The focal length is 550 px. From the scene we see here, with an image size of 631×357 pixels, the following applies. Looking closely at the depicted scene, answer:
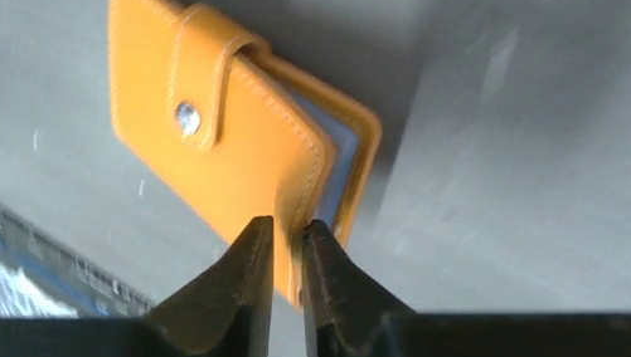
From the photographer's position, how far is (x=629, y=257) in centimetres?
15.3

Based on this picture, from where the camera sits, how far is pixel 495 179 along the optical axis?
0.159 metres

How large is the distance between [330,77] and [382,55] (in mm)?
20

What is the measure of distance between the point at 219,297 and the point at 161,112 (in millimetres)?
103

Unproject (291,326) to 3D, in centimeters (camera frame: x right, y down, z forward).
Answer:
(-1.3, 7.7, 28.6)

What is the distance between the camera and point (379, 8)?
141 millimetres

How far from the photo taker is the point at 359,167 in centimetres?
14.9

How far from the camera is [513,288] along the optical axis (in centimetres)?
18.4

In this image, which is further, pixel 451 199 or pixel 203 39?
pixel 451 199

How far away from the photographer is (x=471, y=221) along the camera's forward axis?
0.174 m

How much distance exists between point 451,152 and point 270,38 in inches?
2.53

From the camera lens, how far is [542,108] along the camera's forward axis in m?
0.137

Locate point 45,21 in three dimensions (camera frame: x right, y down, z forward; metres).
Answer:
(-0.111, -0.065, 0.218)

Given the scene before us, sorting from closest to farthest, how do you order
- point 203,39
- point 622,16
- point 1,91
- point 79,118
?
point 622,16
point 203,39
point 79,118
point 1,91

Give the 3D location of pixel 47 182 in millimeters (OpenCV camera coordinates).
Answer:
(-165, 3, 329)

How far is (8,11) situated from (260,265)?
19.1 centimetres

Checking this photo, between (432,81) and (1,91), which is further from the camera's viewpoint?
(1,91)

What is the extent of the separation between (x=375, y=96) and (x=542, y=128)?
1.81 inches

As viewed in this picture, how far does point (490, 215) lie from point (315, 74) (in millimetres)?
68

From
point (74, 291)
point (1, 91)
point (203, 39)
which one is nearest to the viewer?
point (203, 39)

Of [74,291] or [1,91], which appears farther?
[74,291]

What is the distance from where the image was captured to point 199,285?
0.306 feet

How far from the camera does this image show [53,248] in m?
0.398
